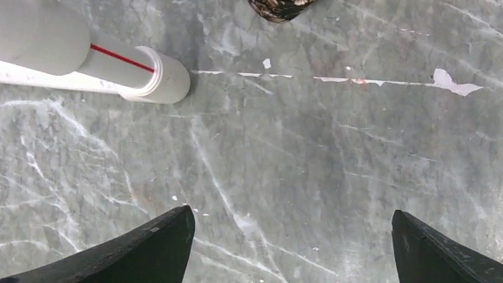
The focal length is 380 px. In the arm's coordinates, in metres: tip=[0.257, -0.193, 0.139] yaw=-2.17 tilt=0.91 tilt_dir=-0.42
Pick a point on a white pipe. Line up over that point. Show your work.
White pipe: at (7, 22)
Where the gripper would land: (337, 199)
Error right in the image ≈ -0.103 m
Error up in the image ≈ 0.073 m
Image right, in the arm's axes = (cos(yaw), sin(yaw)) = (cos(-2.17), sin(-2.17)) = (-0.564, -0.826)
Image up, in the arm's axes = (-sin(yaw), cos(yaw)) = (0.826, -0.564)
Move = error right × image right + error up × image up = -0.103 × (-0.564, -0.826) + 0.073 × (0.826, -0.564) = (0.118, 0.044) m
New position = tip + move = (0.257, -0.193) + (0.118, 0.044) = (0.375, -0.149) m
Distance to move = √(0.118² + 0.044²) = 0.126 m
Lined up before moving (within 0.02 m)? 0.126 ≥ 0.02, so no
